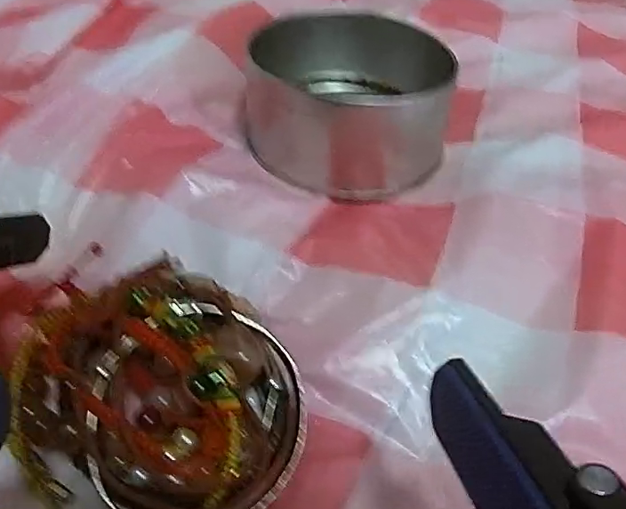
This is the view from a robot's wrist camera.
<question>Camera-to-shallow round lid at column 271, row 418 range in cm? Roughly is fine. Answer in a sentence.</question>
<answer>Its depth is about 15 centimeters.</answer>
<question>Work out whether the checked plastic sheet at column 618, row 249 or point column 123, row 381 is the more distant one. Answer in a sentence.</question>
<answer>My answer is the checked plastic sheet at column 618, row 249.</answer>
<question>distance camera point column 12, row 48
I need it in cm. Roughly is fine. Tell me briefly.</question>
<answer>29 centimeters from the camera.</answer>
